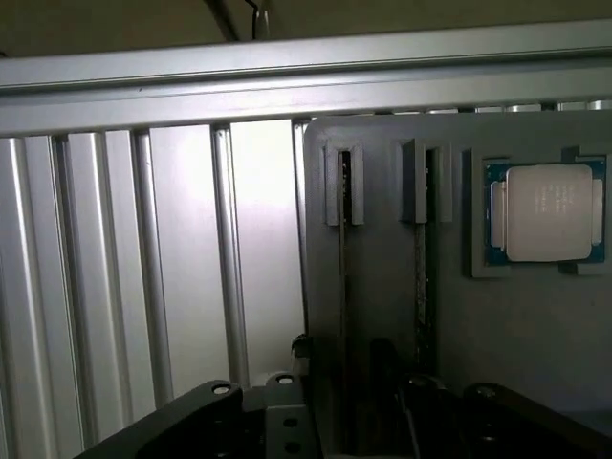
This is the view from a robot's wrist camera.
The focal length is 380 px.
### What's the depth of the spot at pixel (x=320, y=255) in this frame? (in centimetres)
17.7cm

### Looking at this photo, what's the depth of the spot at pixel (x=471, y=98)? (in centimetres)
17.8cm

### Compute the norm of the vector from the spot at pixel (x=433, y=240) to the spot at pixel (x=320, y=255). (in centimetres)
5.1cm

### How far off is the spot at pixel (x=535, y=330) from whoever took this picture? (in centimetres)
17.8cm

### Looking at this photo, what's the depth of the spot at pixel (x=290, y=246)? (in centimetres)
18.3cm

